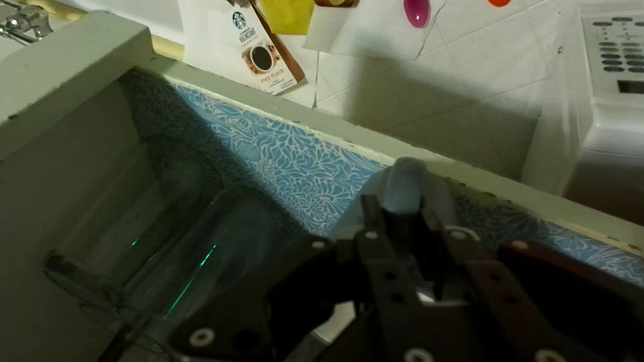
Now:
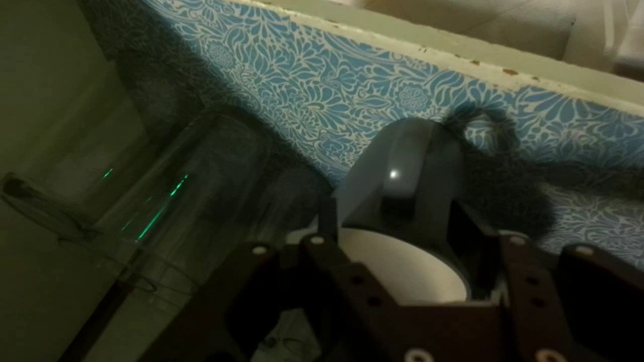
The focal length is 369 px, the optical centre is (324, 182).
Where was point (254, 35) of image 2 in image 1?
[281, 142]
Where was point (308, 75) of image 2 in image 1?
[323, 175]
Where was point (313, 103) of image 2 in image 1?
[324, 195]
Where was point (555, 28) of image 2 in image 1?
[524, 116]
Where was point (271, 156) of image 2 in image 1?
[280, 230]
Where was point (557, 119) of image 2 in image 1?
[526, 231]
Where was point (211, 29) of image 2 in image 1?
[244, 133]
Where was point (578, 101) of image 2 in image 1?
[542, 221]
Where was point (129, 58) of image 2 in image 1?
[162, 141]
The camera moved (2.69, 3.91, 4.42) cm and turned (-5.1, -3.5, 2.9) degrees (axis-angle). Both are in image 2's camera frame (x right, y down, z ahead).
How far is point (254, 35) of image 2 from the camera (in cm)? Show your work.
In image 1: (281, 142)
Lens distortion: small
With the camera's turn undone = (281, 142) rotated by (5.1, 3.5, -2.9) degrees = (300, 110)
Shift in y = 110 - 35 = 75 px
Pixels from centre = 110 - 182 = -72 px
Depth = (focal length * move down - pixels from centre * move ahead) / shift = (369 * 3.91 - (-72) * 4.42) / 75 = (1442.79 - (-318.24)) / 75 = 1761.03 / 75 = 23.5 cm
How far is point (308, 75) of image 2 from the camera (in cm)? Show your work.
In image 1: (323, 175)
Lens distortion: small
With the camera's turn undone = (323, 175) rotated by (5.1, 3.5, -2.9) degrees = (344, 141)
Shift in y = 141 - 75 = 66 px
Pixels from centre = 141 - 182 = -41 px
Depth = (focal length * move down - pixels from centre * move ahead) / shift = (369 * 3.91 - (-41) * 4.42) / 66 = (1442.79 - (-181.22)) / 66 = 1624.01 / 66 = 24.6 cm
